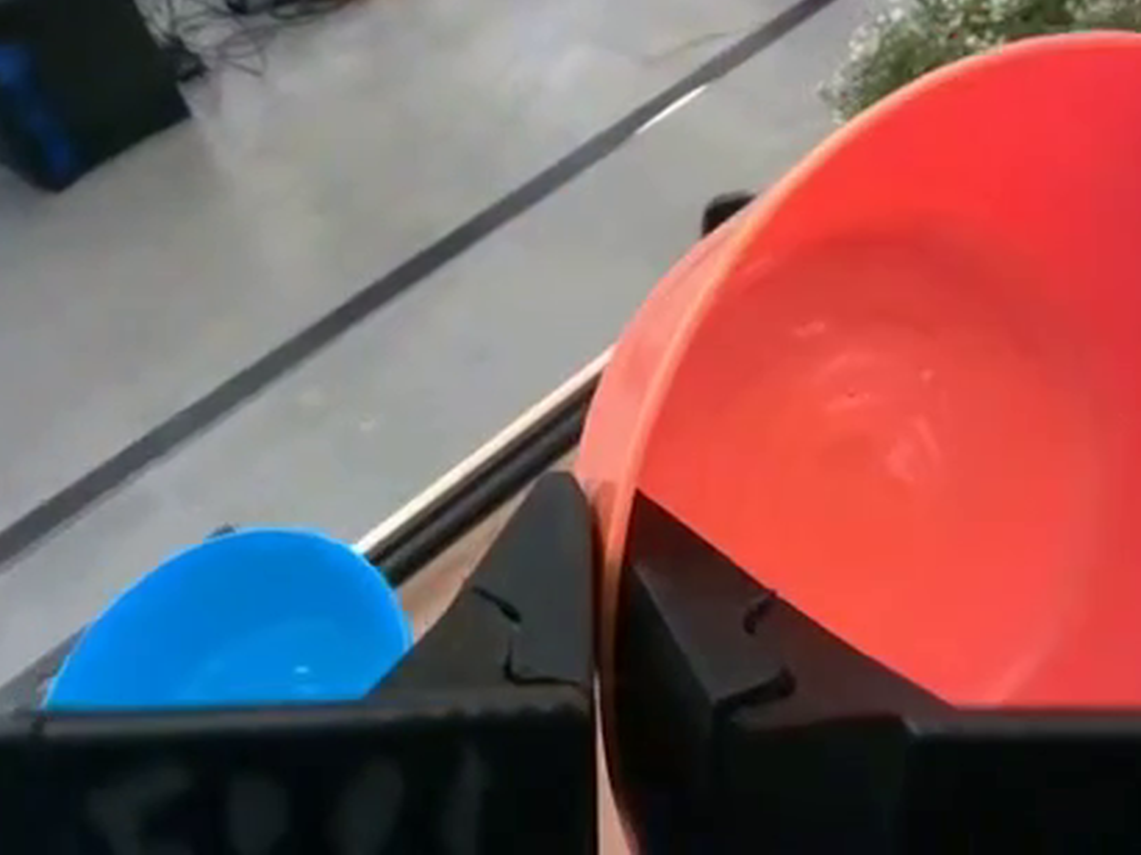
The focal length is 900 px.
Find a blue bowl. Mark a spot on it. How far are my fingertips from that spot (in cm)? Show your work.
Where the fingertips would meet: pixel (604, 521), depth ≈ 11.0 cm
Blue bowl: pixel (265, 620), depth ≈ 32.2 cm
Ahead = object depth - fingertip depth = 32.2 - 11.0 = 21.2 cm
Right of the fingertips ≈ -10.2 cm
Down from the fingertips ≈ 7.3 cm
Straight-line distance = sqrt(ahead^2 + right^2 + down^2) = sqrt(21.2^2 + (-10.2)^2 + 7.3^2) = 24.6 cm
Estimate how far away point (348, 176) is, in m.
2.288
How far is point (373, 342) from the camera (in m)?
1.855
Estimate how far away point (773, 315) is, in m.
0.139
